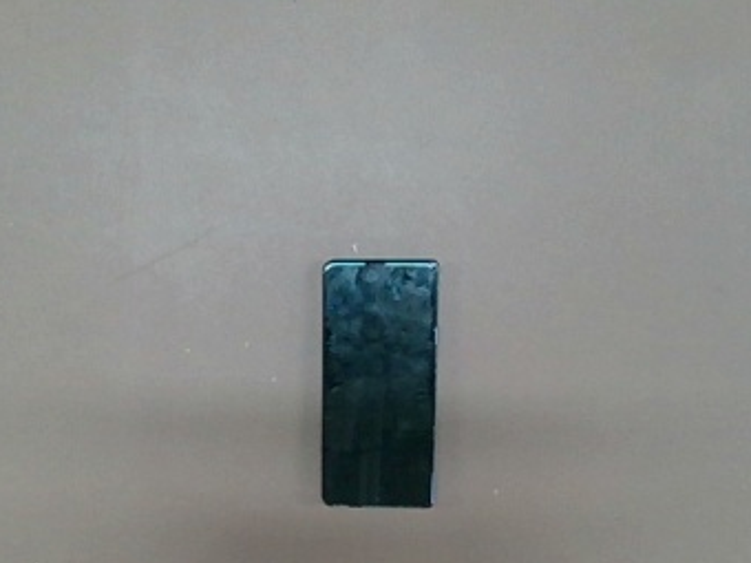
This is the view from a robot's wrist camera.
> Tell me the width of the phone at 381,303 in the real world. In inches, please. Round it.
Looks like 3 in.
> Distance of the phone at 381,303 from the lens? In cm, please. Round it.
About 54 cm.
